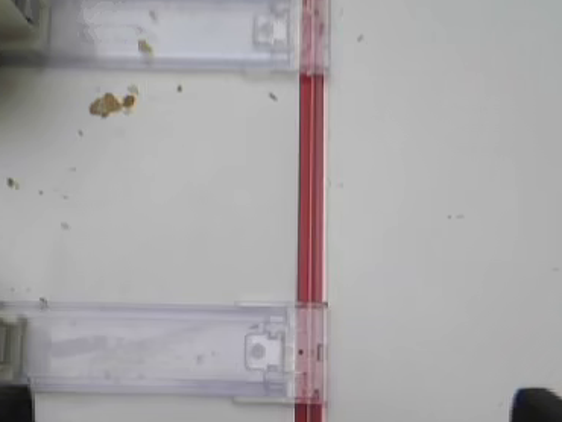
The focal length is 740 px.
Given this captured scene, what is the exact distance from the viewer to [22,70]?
0.311 meters

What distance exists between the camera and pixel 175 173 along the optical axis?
30.2 centimetres

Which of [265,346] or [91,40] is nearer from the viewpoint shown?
[265,346]

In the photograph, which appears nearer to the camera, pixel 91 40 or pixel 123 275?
pixel 123 275

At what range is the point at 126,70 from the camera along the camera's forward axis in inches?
12.28

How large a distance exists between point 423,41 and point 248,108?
0.079 meters

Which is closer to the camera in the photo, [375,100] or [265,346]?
[265,346]

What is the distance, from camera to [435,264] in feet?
0.966

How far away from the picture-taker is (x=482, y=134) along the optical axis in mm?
307

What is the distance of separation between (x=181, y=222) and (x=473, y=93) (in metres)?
0.131

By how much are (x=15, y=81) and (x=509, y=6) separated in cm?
20.9

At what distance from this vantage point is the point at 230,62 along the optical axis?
0.312 m

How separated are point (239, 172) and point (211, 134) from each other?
0.065 ft

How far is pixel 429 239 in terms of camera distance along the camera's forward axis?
0.297 metres

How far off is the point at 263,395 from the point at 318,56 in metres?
0.140

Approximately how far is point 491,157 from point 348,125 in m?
0.059

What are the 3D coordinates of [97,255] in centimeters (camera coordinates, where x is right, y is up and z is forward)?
(-7.3, -1.8, 29.4)

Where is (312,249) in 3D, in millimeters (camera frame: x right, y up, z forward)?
(12, -15, 295)

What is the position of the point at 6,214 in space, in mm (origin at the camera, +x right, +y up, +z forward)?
(-110, -2, 298)

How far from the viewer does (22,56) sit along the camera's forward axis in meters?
0.312

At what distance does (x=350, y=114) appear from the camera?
1.011ft
